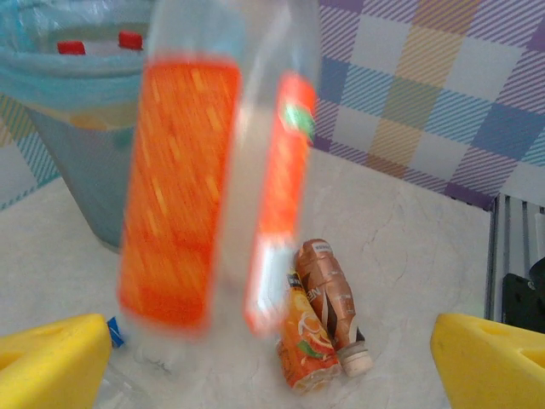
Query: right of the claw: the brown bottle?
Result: yes
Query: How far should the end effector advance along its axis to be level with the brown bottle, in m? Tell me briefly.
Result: About 0.250 m along the axis.
